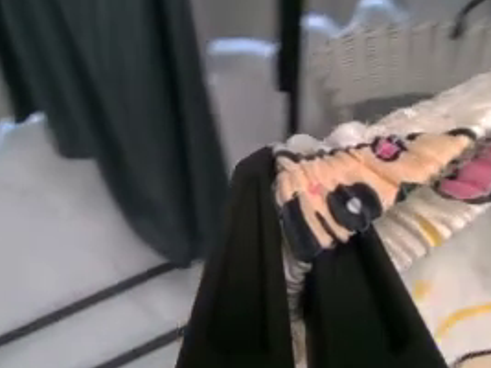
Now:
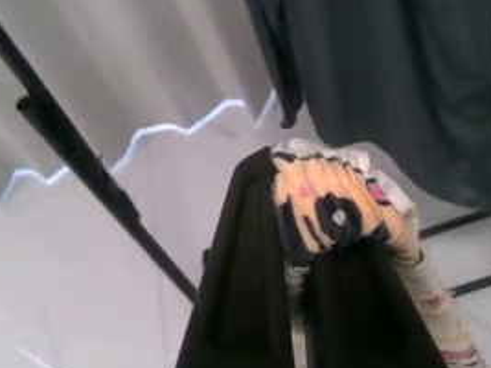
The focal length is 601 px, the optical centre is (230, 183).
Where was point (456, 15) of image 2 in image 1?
[110, 20]
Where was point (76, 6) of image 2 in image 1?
out of view
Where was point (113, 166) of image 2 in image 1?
out of view
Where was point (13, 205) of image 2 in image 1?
out of view
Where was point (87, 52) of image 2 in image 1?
out of view
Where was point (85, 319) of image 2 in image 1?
out of view
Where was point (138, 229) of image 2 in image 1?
out of view
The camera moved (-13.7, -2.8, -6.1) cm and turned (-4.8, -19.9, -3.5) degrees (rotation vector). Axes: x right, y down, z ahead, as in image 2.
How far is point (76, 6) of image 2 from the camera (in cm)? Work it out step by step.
In image 1: out of view, so can't triangulate
Depth ~ 131.3 cm
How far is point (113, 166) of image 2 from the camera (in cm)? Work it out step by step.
In image 1: out of view, so can't triangulate
Depth ~ 163.4 cm
